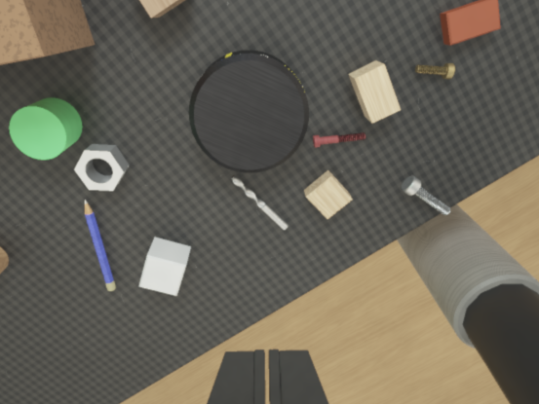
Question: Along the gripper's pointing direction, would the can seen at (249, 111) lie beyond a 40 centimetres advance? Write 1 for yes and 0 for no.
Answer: 0

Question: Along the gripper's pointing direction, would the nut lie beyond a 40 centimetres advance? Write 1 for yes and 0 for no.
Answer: 0

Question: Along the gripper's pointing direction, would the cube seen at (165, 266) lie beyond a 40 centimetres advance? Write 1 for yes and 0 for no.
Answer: 0

